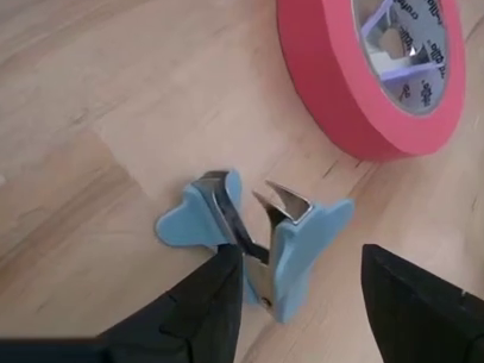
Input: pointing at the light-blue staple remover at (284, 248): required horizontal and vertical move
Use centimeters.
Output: 0.6 cm left, then 1.0 cm up
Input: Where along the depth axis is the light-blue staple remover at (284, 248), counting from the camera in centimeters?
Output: approximately 9.7 cm
